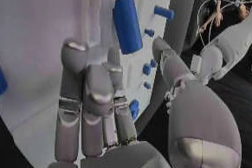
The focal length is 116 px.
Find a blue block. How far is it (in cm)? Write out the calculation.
Position in the image: (127, 24)
Endpoints: (115, 27), (138, 23)
Span in the image = sqrt((138 - 115)^2 + (27 - 23)^2) = 23 px
True span ≈ 2.9 cm
Distance from the camera = focal length * true span / span in the image = 116 * 2.9 / 23 = 14.6 cm
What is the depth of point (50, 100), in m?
0.11
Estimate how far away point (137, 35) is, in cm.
14.8
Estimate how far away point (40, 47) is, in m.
0.09
